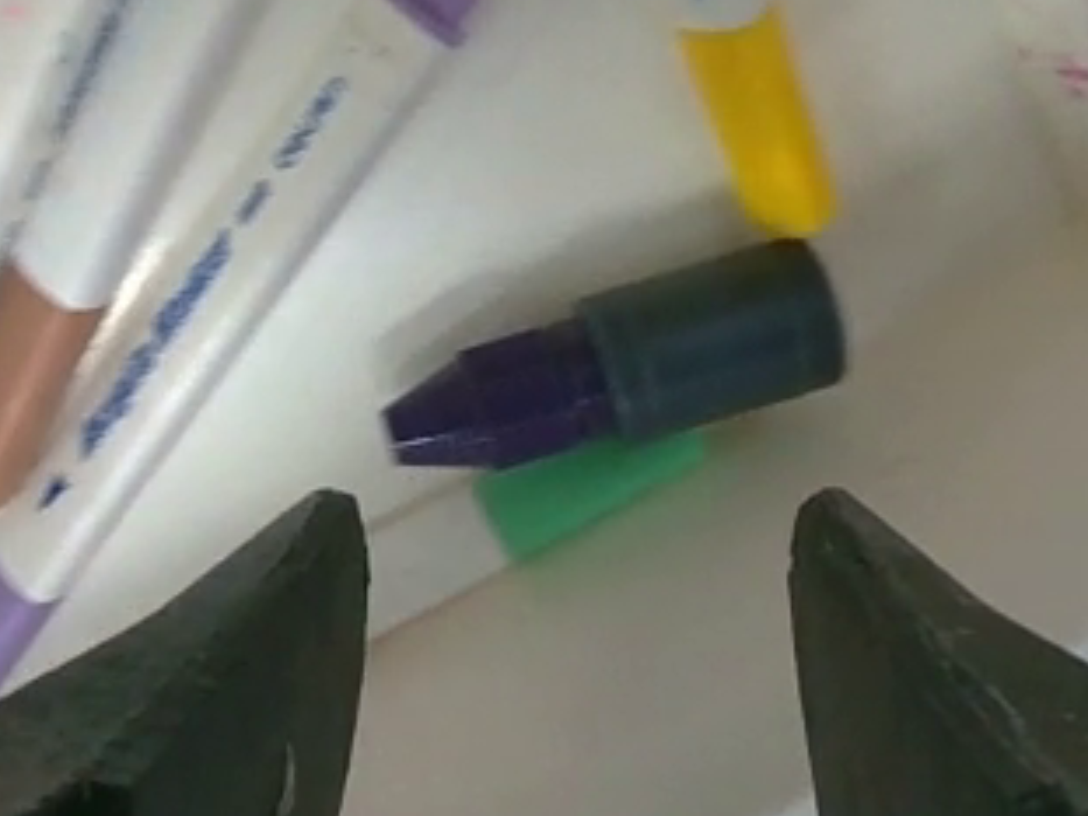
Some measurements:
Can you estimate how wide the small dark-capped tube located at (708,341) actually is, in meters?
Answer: 0.018 m.
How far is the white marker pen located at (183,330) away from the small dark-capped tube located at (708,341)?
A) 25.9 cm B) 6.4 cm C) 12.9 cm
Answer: B
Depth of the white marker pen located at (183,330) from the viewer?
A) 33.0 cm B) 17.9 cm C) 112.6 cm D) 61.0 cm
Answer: B
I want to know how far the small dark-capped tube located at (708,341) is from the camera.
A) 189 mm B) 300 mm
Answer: A
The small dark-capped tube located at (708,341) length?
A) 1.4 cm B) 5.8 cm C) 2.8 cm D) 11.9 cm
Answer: B
